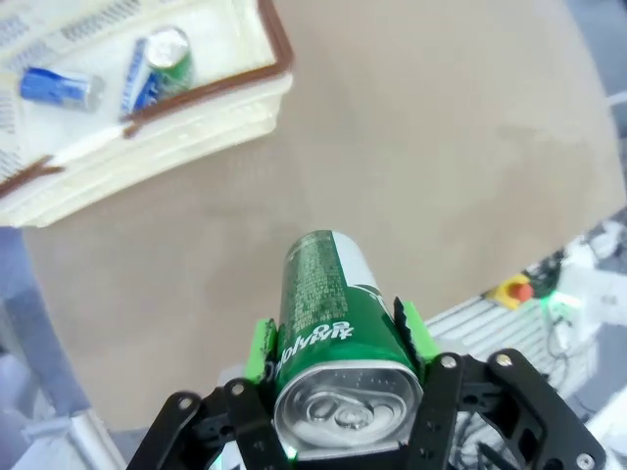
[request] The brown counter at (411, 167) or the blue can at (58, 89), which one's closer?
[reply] The blue can is closest.
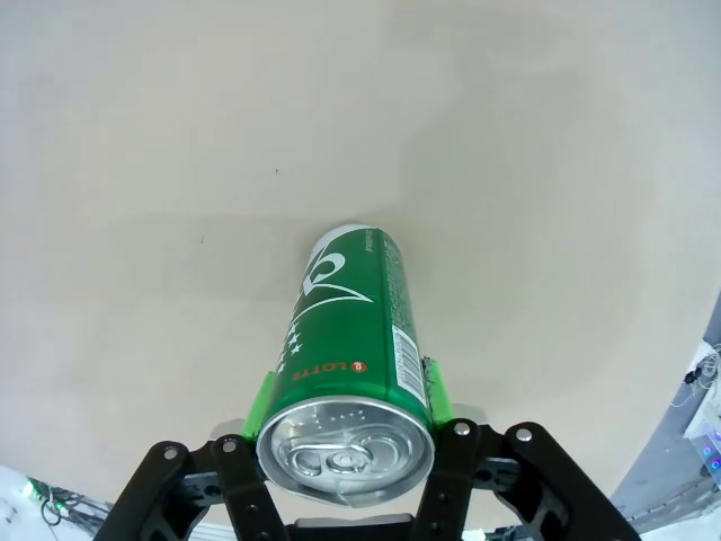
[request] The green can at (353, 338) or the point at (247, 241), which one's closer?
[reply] The green can at (353, 338) is closest.
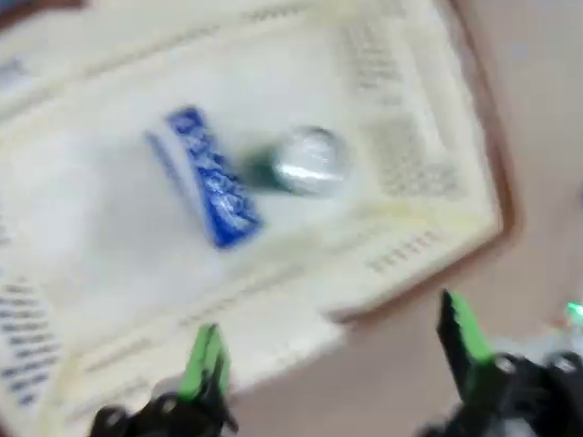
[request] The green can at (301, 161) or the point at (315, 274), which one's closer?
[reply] The green can at (301, 161) is closest.
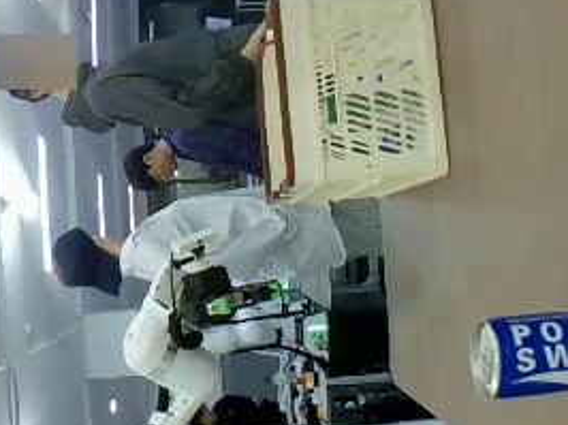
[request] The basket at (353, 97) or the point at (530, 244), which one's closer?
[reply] The point at (530, 244) is closest.
